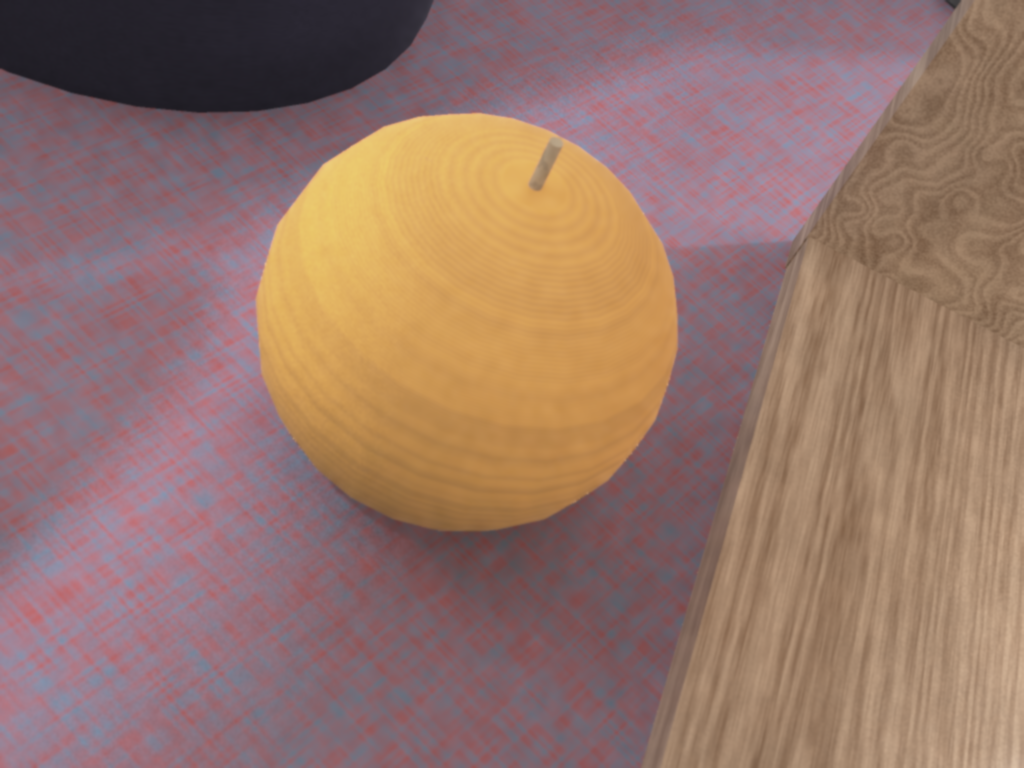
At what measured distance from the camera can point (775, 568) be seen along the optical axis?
0.286 m

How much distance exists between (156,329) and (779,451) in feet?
0.444

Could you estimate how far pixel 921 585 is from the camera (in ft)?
0.975

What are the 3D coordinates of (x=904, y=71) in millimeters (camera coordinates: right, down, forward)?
(128, -102, 456)

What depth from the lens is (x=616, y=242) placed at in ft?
0.790

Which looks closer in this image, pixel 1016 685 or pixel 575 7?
pixel 1016 685

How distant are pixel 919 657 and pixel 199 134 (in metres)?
0.196

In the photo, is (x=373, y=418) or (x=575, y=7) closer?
(x=373, y=418)

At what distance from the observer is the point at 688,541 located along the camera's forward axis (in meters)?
0.299

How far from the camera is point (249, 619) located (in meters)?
0.252

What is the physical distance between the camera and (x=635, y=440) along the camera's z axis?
25.3 centimetres

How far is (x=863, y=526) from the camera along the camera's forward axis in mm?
302

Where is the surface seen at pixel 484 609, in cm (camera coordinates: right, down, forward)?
(-0.5, 4.3, 27.0)

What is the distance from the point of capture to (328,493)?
27.5 centimetres

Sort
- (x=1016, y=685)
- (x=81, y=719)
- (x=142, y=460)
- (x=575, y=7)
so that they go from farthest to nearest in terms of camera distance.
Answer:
(x=575, y=7) → (x=1016, y=685) → (x=142, y=460) → (x=81, y=719)

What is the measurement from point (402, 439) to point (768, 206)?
184 mm

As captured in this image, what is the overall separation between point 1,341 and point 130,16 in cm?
8.0

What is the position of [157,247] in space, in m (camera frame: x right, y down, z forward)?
(-0.076, -0.029, 0.299)

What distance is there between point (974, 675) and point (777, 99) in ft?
0.647

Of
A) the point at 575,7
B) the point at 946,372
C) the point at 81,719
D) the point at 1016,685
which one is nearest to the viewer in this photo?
the point at 81,719

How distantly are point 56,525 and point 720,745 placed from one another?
126mm

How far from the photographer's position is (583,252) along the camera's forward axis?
0.235 m
